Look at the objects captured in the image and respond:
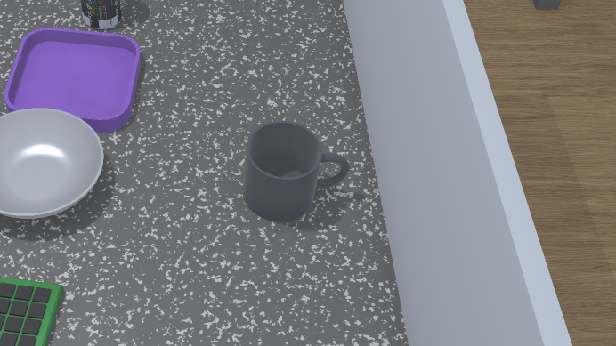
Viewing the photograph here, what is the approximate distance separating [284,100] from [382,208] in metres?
0.207

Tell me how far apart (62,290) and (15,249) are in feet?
0.264

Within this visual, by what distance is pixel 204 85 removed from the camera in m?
1.135

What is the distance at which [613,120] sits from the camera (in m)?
2.057

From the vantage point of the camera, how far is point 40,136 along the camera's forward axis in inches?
40.76

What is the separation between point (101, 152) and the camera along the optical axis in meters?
0.996

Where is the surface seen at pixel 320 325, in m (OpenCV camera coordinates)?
(0.014, 0.166, 0.935)

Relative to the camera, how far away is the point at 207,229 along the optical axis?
99.6 centimetres

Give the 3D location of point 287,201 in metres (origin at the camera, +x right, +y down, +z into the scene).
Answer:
(-0.024, 0.033, 0.982)

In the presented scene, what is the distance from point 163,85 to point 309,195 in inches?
10.69

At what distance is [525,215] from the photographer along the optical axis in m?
0.656

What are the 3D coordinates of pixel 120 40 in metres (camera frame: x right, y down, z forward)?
(-0.252, -0.179, 1.146)

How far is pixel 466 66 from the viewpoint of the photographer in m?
0.751

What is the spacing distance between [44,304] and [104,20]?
1.442 ft

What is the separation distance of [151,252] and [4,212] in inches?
6.59

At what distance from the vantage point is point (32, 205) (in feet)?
3.227

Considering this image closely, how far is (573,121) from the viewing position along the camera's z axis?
6.696ft
